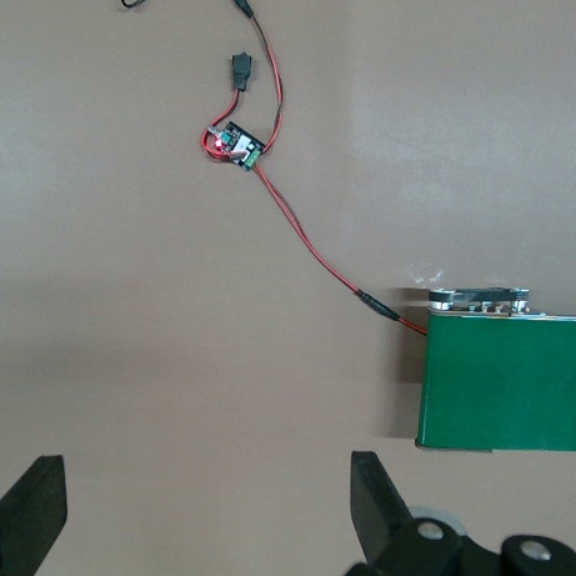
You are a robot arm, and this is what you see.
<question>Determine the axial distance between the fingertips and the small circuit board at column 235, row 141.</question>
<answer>39.4 cm from the fingertips.</answer>
